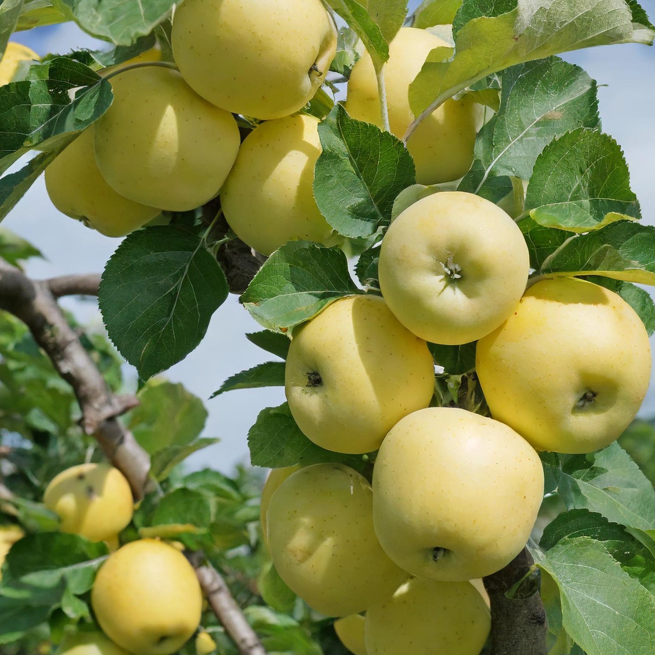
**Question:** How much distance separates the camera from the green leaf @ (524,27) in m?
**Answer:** 0.509 meters.

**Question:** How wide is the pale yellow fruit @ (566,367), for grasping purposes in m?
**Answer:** 0.068 meters.

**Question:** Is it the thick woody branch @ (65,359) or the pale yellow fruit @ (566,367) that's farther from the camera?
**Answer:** The thick woody branch.

